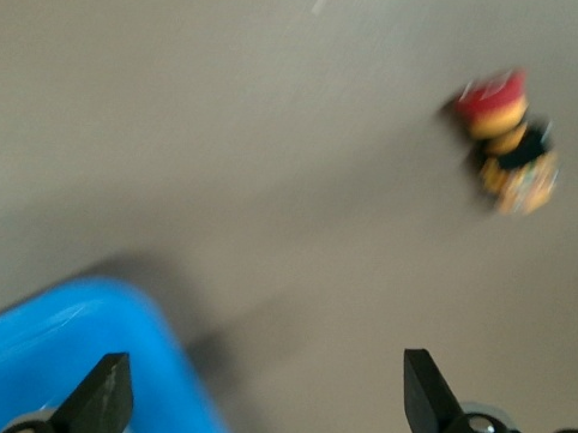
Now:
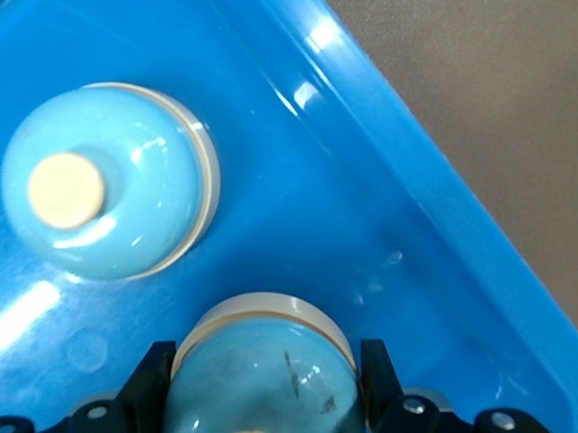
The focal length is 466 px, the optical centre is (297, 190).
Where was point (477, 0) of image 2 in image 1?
[294, 376]
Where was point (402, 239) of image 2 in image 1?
out of view
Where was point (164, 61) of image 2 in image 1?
hidden
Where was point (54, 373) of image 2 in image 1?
out of view
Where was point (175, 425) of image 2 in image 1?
moved
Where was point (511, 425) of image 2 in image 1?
on the gripper
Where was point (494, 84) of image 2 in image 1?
[294, 419]
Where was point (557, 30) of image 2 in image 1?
[332, 394]
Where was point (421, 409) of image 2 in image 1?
on the gripper
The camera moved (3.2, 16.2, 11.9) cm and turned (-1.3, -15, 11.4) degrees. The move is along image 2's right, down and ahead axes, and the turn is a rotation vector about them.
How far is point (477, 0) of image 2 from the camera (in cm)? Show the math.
Match in image 1: (294, 376)
Lens distortion: small
With the camera's turn undone = (294, 376) rotated by (1.3, 15, -11.4) degrees = (455, 356)
Disparity in y = 356 − 0 = 356 px
Pixels from centre = 356 − 190 = 166 px
Depth = (focal length × move down − pixels from centre × move ahead) / disparity = (466 × 16.2 − 166 × 11.9) / 356 = (7549.2 − 1975.4) / 356 = 5573.8 / 356 = 15.7 cm
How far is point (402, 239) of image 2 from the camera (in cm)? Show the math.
Match in image 1: out of view, so can't triangulate
Depth ≈ 16.1 cm
